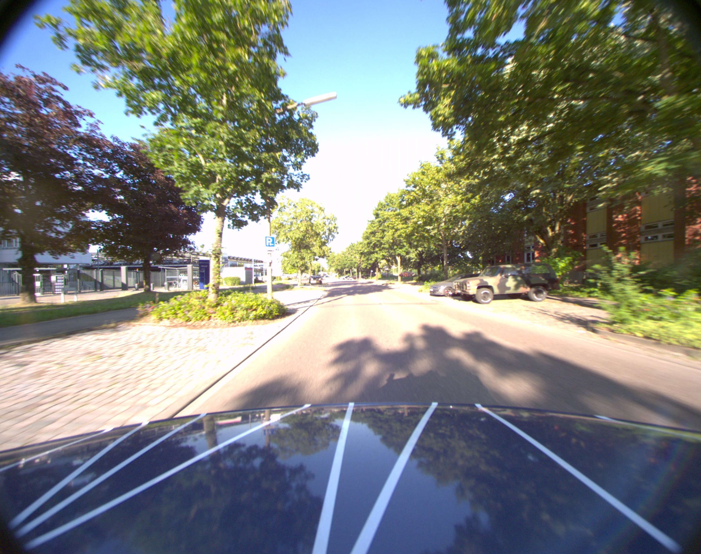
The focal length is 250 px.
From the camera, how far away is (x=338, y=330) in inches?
299

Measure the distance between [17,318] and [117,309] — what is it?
2.51 meters

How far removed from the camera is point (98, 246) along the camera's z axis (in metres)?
16.9

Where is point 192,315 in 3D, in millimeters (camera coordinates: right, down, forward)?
(-5111, 1153, 7871)

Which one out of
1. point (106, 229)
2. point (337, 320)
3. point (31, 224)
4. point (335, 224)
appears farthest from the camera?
point (335, 224)

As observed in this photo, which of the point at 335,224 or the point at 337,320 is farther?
the point at 335,224

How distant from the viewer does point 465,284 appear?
1274 centimetres

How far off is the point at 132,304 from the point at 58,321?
499 centimetres

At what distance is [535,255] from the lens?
1232 inches

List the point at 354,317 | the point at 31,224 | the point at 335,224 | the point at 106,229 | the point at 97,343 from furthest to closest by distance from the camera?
the point at 335,224
the point at 106,229
the point at 31,224
the point at 354,317
the point at 97,343

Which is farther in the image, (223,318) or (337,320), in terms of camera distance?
(337,320)

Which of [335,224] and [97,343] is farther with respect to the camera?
[335,224]

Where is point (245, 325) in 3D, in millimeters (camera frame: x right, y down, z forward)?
(-3390, 1450, 7830)

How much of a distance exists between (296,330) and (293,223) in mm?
18136

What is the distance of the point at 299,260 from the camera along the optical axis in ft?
83.9

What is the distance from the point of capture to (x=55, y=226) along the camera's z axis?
12.0 meters

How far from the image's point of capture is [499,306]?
40.6ft

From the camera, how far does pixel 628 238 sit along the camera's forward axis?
2006 centimetres

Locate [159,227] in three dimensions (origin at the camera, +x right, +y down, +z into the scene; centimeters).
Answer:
(-1265, -341, 1615)

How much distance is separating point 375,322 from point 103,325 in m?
8.68

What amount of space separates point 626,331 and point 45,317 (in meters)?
16.9

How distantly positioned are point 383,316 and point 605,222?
85.1 feet

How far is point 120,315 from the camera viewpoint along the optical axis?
954 cm
